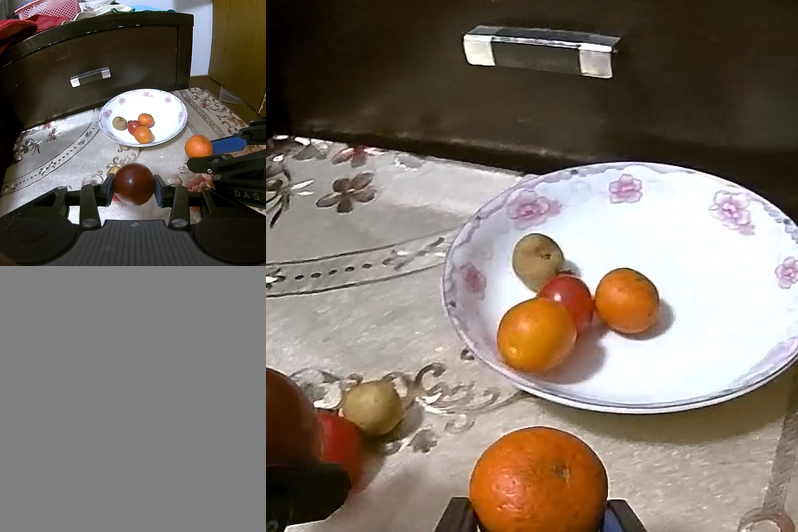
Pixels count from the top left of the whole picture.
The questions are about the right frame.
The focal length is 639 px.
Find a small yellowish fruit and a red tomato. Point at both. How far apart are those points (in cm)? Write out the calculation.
Small yellowish fruit: at (374, 405), depth ≈ 25.9 cm
Red tomato: at (341, 442), depth ≈ 24.8 cm
Offset across the image ≈ 1.9 cm
Depth offset = 25.9 - 24.8 = 1.1 cm
Distance = sqrt(offset across the image^2 + depth offset^2) = sqrt(1.9^2 + 1.1^2) = 2.2 cm
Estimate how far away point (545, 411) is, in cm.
28.0
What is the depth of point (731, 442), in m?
0.26
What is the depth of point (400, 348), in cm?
31.0
